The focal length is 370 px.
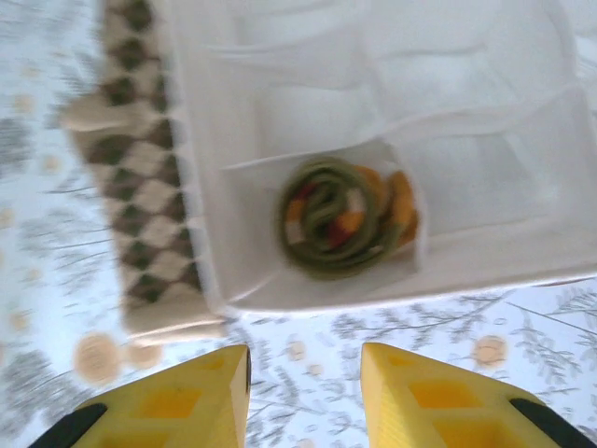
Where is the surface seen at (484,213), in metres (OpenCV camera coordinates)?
(0.120, -0.007, 0.237)

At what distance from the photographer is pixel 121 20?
27.7 centimetres

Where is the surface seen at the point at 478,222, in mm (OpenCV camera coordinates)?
(116, -1, 237)

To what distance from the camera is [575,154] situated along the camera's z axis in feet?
0.74

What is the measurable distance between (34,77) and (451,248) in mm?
352

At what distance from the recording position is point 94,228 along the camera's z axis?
0.949ft

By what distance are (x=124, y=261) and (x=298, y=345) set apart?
0.14m

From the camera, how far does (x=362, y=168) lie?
0.533 feet

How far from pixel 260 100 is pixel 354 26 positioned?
3.29 inches

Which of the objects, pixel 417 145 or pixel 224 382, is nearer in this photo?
pixel 224 382

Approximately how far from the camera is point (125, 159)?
268 millimetres

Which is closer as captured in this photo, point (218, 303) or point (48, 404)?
point (218, 303)

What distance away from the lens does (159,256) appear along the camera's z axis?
268 mm

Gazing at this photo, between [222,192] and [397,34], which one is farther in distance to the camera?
[397,34]

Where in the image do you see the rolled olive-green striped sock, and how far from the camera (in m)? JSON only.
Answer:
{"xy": [340, 217], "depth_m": 0.157}

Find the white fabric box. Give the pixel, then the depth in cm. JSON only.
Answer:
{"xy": [280, 56], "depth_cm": 26.0}

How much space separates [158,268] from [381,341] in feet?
0.56

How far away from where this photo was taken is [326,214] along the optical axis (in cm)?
15.8

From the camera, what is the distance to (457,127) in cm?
24.1
